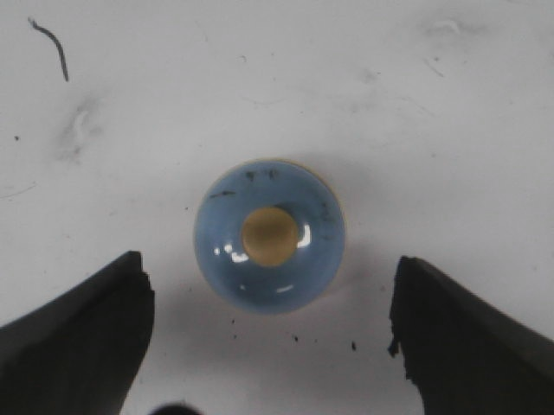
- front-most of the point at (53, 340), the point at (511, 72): the point at (53, 340)
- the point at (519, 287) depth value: 0.180 meters
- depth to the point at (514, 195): 0.184 meters
